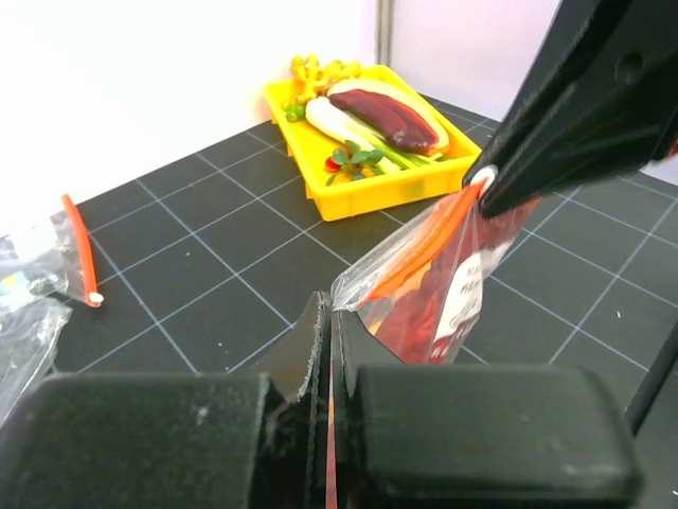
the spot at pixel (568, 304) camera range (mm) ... 456
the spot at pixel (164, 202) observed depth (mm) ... 617
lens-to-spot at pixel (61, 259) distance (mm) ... 472
